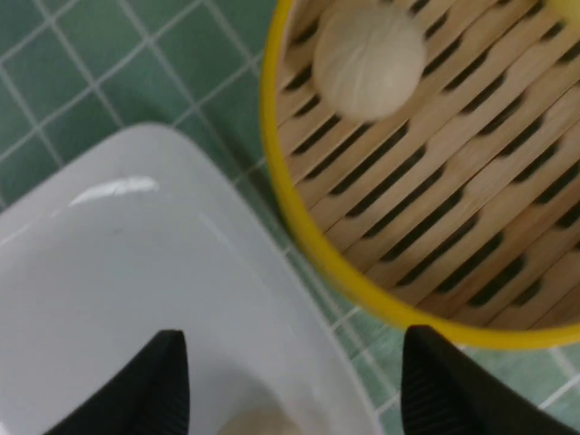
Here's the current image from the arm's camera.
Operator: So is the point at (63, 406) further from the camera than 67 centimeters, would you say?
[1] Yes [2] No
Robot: 2
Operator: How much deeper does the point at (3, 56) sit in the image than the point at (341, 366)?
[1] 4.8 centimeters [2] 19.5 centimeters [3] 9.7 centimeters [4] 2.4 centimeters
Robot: 1
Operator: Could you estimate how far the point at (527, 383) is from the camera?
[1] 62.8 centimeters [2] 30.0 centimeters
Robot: 2
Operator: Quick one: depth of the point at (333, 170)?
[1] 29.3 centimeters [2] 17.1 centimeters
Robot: 1
